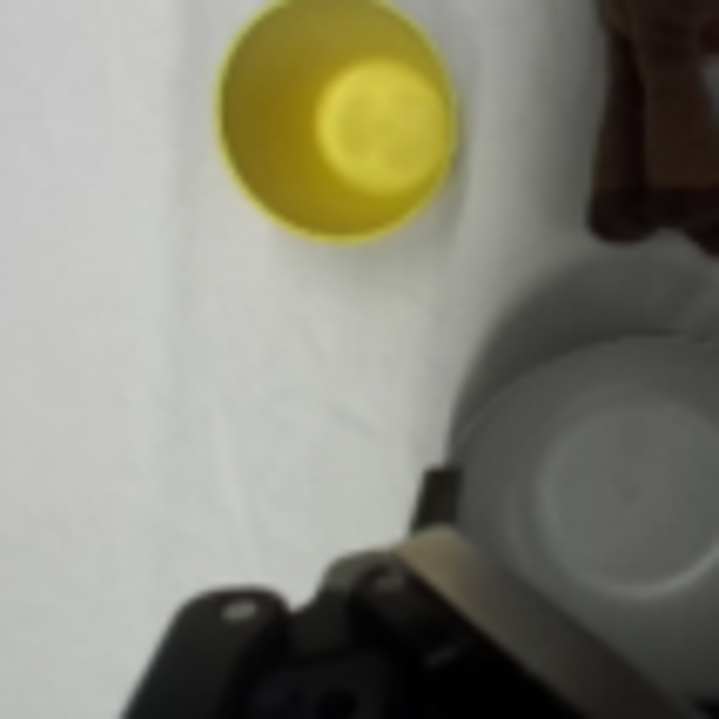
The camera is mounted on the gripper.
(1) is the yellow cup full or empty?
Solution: empty
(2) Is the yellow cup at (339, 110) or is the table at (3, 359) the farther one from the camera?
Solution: the table
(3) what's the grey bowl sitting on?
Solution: the grey bowl is on a white surface.
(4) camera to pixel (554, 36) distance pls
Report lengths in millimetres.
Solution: 323mm
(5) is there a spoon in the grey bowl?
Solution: no, there isn't
